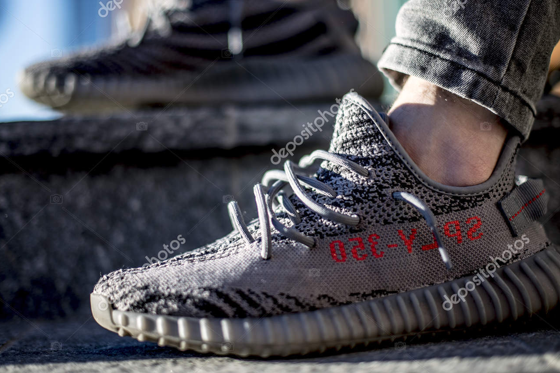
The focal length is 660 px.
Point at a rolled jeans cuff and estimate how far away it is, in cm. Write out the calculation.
Position in the image: (457, 81)
Edge pixels: (385, 50), (534, 117)
Size in the image = √((534 - 385)² + (117 - 50)²) = 163 px
Physical size ≈ 9.9 cm
Depth = focal length · physical size / size in the image = 660 · 9.9 / 163 = 40.1 cm
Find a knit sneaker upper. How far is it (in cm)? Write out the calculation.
Position in the image: (334, 243)
Edge pixels: (94, 292), (513, 187)
Size in the image = √((513 - 94)² + (292 - 187)²) = 432 px
Physical size ≈ 25.6 cm
Depth = focal length · physical size / size in the image = 660 · 25.6 / 432 = 39.1 cm
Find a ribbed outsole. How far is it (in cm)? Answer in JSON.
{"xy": [366, 316], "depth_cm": 37.2}
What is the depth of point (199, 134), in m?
0.55
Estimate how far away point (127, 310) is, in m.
0.36
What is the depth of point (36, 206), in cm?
54.5
